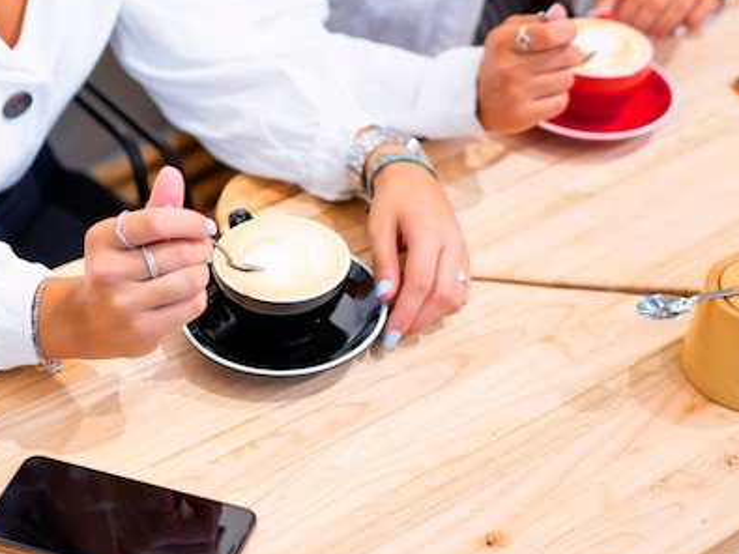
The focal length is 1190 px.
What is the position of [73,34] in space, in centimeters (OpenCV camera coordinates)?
(-34, -28, 140)

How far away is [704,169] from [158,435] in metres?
0.73

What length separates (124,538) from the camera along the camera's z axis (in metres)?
1.02

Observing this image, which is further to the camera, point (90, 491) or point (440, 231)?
point (440, 231)

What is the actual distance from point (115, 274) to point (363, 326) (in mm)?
268

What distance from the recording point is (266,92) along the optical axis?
1452 millimetres

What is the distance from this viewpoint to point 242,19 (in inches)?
59.3

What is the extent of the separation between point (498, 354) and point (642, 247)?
241 millimetres

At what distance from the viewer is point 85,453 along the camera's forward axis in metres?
1.11

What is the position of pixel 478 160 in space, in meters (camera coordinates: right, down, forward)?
(0.13, -0.14, 1.47)

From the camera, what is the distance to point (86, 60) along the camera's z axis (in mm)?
1459

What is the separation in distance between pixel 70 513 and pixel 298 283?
0.30 meters

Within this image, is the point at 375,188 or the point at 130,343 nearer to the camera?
the point at 130,343

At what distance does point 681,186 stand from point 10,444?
2.64 ft

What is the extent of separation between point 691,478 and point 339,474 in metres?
0.32

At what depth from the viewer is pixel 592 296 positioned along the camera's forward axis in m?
1.26

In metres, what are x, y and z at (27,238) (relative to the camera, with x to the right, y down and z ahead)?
(-0.46, -0.05, 1.61)

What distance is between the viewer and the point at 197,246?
3.51 feet

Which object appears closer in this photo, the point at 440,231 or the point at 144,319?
the point at 144,319

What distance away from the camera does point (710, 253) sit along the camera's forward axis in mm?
1303

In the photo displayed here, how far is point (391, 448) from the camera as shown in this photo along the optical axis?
110cm
